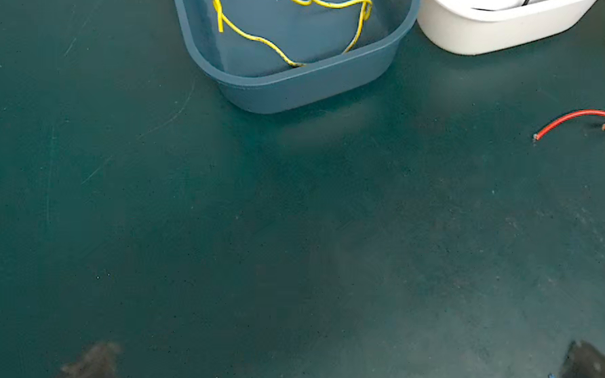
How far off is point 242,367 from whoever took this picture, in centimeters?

29.8

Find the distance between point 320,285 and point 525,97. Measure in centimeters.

20.3

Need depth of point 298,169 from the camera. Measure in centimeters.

33.2

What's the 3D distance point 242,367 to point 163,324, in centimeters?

5.6

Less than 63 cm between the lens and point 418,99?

Yes

